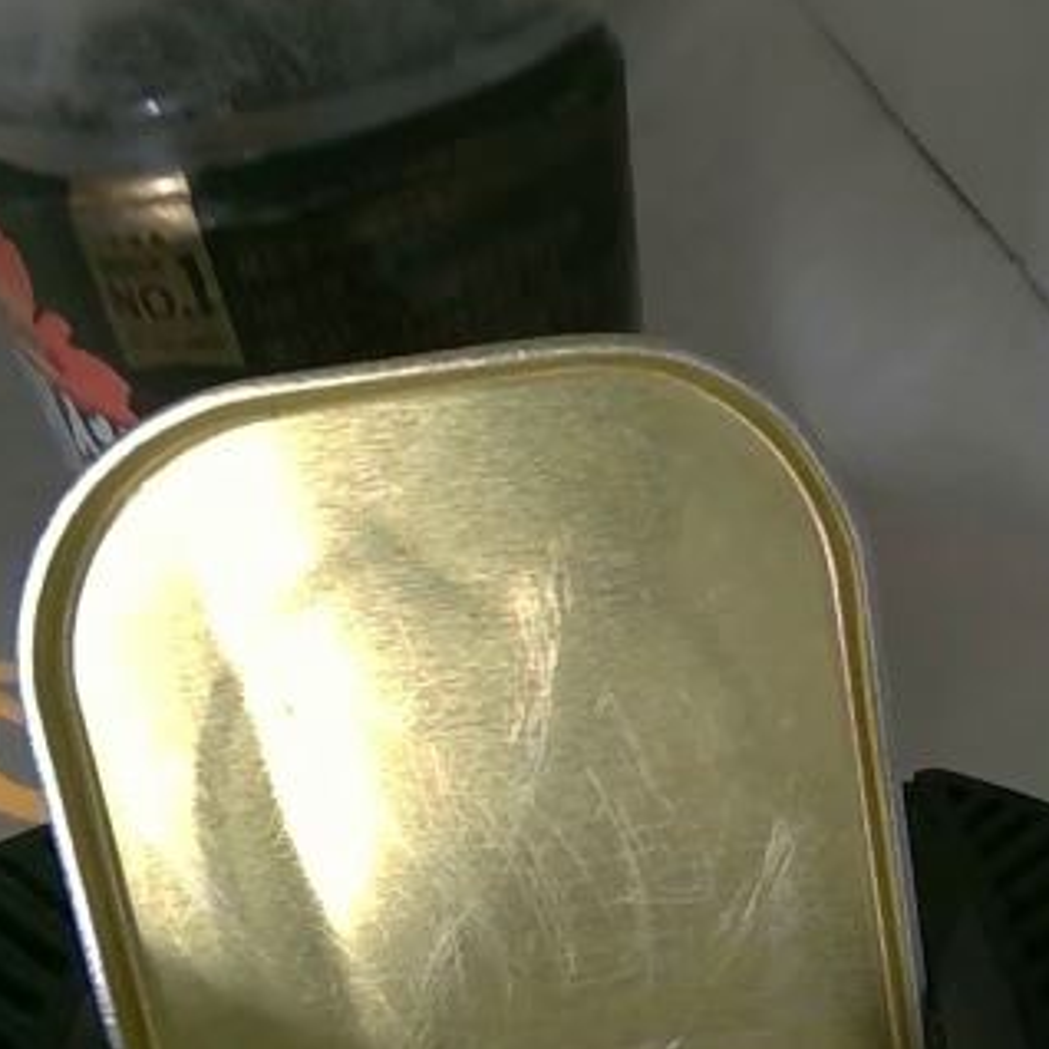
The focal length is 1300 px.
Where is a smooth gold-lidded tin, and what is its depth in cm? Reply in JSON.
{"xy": [450, 671], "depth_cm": 8.6}
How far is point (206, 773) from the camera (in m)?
0.084
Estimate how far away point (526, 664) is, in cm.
8.6
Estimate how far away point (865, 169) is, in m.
0.280
